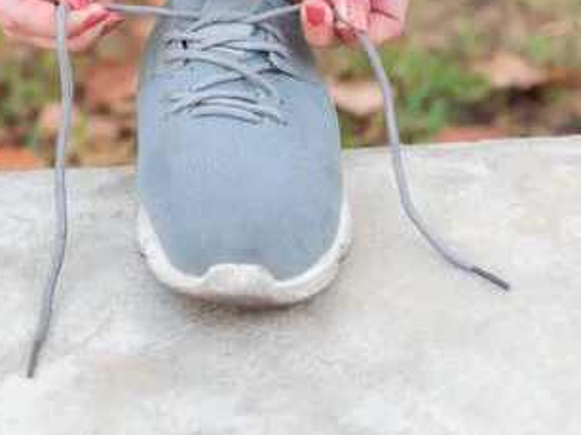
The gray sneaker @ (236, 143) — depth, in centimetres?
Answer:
around 93.2 centimetres
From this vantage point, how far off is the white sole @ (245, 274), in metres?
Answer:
around 0.892 metres
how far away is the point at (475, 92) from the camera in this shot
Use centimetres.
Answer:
around 125.4 centimetres
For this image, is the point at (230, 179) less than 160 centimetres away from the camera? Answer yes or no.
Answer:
yes
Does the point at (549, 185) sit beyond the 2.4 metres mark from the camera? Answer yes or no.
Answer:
no
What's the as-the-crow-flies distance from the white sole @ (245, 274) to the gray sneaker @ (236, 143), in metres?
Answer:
around 0.073 metres
